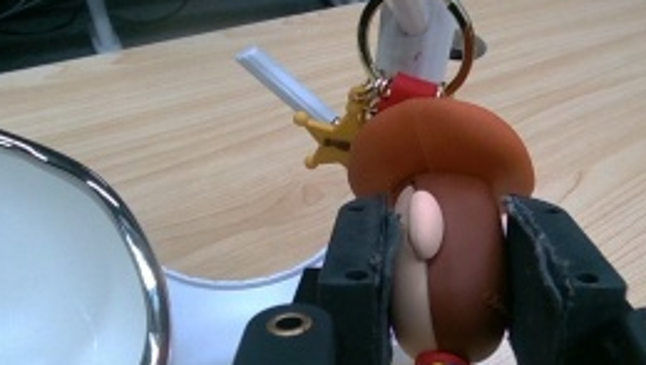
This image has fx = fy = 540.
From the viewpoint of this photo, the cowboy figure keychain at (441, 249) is 9.1 centimeters away.
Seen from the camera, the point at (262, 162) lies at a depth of 29.9 centimeters.
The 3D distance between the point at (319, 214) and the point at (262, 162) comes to 4.9 centimeters.
